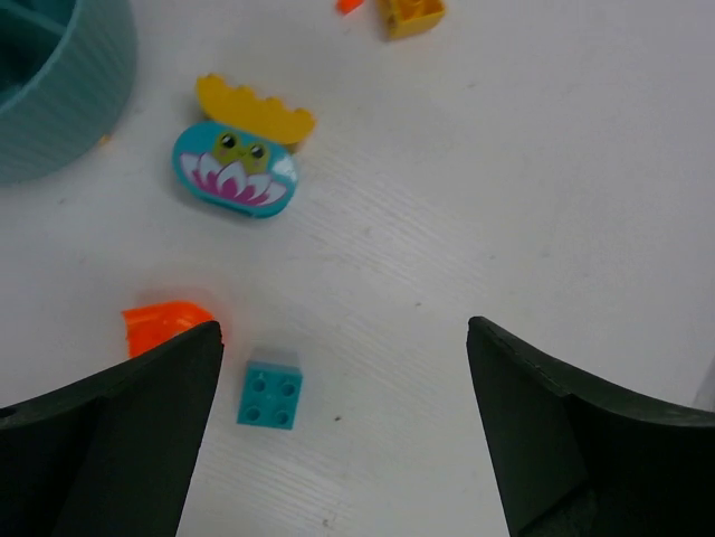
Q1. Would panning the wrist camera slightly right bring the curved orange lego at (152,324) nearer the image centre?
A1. no

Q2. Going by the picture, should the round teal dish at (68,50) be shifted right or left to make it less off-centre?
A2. right

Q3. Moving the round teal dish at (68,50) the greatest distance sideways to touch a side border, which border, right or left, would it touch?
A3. right

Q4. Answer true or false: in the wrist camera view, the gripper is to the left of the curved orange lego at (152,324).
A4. false

